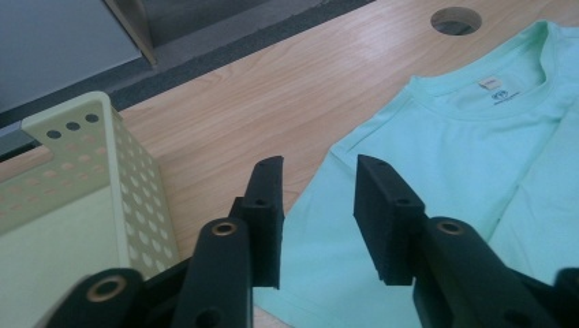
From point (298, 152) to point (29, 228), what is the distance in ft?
0.83

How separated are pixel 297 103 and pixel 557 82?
22.5 centimetres

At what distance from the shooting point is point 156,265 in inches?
7.01

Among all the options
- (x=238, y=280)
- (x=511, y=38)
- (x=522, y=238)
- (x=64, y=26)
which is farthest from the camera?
(x=64, y=26)

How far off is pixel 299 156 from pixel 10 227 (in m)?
0.27

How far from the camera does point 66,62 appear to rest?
3.940 ft

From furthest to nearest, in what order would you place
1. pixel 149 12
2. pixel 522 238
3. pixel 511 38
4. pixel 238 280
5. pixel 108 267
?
pixel 149 12 → pixel 511 38 → pixel 108 267 → pixel 522 238 → pixel 238 280

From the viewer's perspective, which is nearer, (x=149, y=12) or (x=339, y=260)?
(x=339, y=260)

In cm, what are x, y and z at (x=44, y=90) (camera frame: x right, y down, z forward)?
(-106.2, -31.8, 127.2)

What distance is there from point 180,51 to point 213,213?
131.4 centimetres

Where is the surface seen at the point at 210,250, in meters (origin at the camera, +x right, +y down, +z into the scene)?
(-0.017, 0.018, 0.063)

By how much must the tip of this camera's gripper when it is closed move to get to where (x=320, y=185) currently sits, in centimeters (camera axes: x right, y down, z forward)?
(1.5, 0.9, 12.5)

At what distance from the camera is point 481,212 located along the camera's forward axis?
8.11 inches

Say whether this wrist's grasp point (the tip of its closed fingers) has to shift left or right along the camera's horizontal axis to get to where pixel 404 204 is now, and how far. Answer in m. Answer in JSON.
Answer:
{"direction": "right", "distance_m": 0.019}

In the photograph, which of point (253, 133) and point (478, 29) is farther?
point (478, 29)

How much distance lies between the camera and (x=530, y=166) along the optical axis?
21.7cm

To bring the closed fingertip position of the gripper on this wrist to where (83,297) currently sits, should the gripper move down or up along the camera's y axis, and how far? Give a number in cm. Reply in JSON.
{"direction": "down", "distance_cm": 1.7}

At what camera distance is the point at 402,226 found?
0.07m

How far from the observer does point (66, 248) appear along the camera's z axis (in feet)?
0.82

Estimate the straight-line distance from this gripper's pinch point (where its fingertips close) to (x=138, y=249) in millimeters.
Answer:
114

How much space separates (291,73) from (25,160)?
294 millimetres

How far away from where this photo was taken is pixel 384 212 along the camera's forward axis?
0.257ft

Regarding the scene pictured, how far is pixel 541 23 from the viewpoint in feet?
0.87

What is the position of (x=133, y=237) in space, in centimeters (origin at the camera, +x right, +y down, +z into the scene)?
(-8.8, 4.1, 16.6)

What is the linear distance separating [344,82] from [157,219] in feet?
0.68

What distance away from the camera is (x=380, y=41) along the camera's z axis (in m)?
0.32
